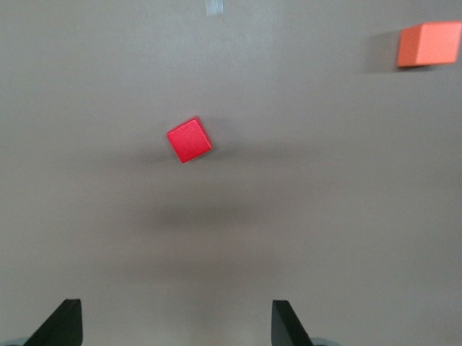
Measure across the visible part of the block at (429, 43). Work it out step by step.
True size ≈ 5.0 cm
Edge pixels: (428, 22), (430, 64)
Size in the image = √((430 − 428)² + (64 − 22)²) = 42 px
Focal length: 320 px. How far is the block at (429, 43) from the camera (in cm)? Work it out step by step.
Distance from the camera = focal length × true size / size in the image = 320 × 5.0 / 42 = 38.1 cm
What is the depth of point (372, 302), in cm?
58.1
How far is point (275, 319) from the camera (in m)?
0.14
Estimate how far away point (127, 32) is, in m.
0.45
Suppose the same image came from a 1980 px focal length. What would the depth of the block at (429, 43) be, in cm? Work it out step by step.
Distance from the camera = focal length × true size / size in the image = 1980 × 5.0 / 42 = 235.7 cm
